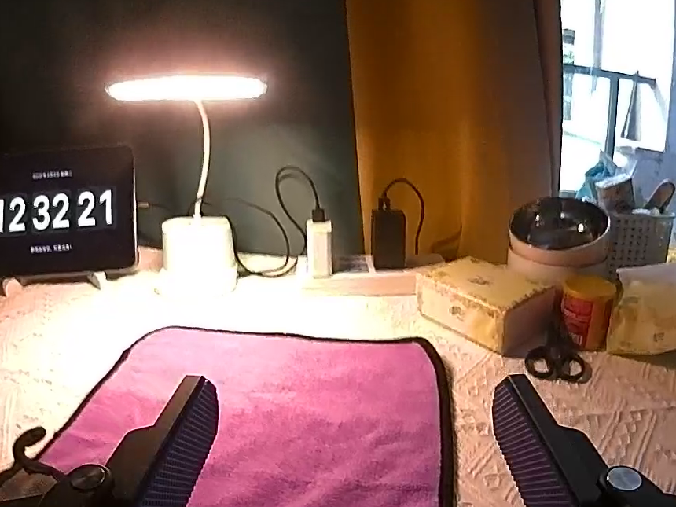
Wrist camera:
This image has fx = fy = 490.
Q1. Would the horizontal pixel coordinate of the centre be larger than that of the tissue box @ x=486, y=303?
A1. No.

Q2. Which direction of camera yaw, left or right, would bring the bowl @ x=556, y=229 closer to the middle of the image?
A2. Right.

